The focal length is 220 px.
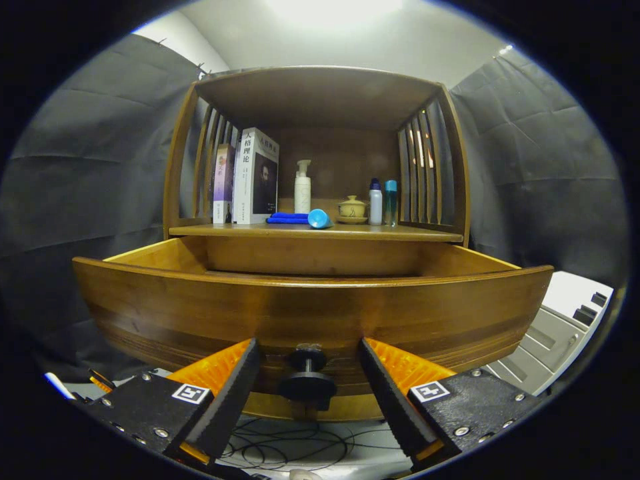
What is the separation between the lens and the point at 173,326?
0.438 ft

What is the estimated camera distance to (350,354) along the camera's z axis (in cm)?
14.1

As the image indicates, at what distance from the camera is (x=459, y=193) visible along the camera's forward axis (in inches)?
13.12

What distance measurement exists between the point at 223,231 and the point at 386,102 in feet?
1.76

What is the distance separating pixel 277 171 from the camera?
2.002ft

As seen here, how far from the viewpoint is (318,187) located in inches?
26.74

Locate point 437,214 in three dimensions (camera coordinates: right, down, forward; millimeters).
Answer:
(258, -67, 431)

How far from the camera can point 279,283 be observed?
0.13m

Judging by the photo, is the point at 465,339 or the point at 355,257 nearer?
the point at 465,339

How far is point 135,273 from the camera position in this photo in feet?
0.42

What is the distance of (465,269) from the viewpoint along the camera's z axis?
29.2 centimetres

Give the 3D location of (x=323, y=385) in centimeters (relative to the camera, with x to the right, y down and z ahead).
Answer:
(0.4, 9.6, 10.0)

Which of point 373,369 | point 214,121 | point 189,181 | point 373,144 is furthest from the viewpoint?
point 189,181

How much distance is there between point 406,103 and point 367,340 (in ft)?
2.00

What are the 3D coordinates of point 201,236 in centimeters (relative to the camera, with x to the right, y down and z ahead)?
(-25.3, -1.1, 41.8)

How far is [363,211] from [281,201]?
26.7 cm

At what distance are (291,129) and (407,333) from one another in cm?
74.5

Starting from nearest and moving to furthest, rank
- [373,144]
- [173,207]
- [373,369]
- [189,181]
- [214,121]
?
[373,369] < [173,207] < [214,121] < [373,144] < [189,181]

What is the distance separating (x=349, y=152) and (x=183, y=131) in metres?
0.51

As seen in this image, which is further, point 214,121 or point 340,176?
point 340,176

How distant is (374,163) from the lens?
669 mm

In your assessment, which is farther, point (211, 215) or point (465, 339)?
point (211, 215)

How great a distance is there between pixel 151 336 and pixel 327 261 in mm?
371
